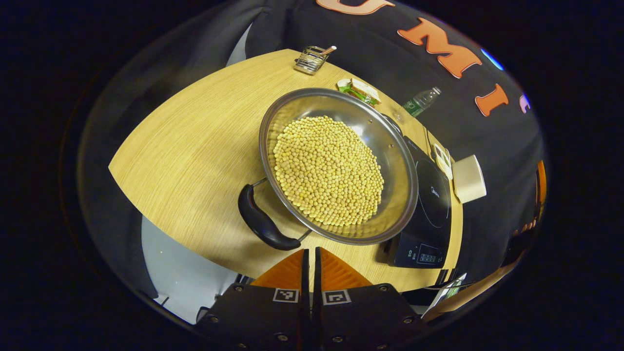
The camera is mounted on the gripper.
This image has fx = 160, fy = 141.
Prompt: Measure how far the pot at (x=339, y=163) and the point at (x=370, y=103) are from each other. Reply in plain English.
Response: Just about 26.1cm.

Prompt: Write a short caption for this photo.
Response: Robot gripper facing a tabletop cooking setup

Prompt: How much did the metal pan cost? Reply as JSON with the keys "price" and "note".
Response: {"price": null, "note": "The photo doesn't show what the pan cost."}

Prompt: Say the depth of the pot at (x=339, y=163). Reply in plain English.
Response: The depth is 24.8cm.

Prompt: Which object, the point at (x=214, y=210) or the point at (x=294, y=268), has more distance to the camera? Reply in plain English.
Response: The point at (x=214, y=210) is further.

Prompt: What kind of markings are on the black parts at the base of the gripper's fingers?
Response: Black-and-white square tags

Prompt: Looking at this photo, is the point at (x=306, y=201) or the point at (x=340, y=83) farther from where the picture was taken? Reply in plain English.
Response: The point at (x=340, y=83), it's more distant.

